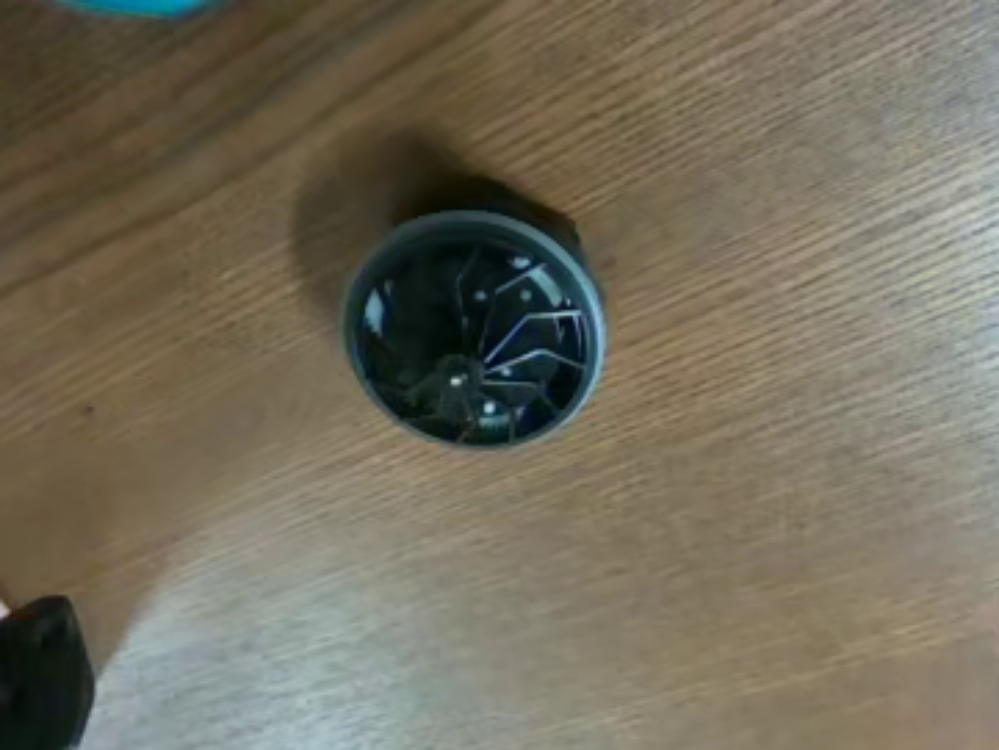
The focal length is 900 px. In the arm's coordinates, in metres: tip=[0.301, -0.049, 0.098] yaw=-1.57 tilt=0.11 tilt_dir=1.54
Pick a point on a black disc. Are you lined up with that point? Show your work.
Black disc: at (471, 333)
Where the gripper would land: (573, 316)
Gap right in the picture ~ -0.020 m
Gap up in the picture ~ -0.004 m
Picture right, in the arm's axes = (cos(yaw), sin(yaw)) = (cos(-1.57), sin(-1.57)) = (0.001, -1.000)
Picture up, in the arm's axes = (-sin(yaw), cos(yaw)) = (1.000, 0.001)
Move = gap right * picture right + gap up * picture up = -0.020 * (0.001, -1.000) + (-0.004) * (1.000, 0.001) = (-0.004, 0.020) m
Goal = tip + move = (0.301, -0.049) + (-0.004, 0.020) = (0.297, -0.029) m
Length of the move = sqrt((-0.004)**2 + 0.020**2) = 0.02040 m
Lined up (within 0.02 m)? 0.02040 >= 0.02, so no
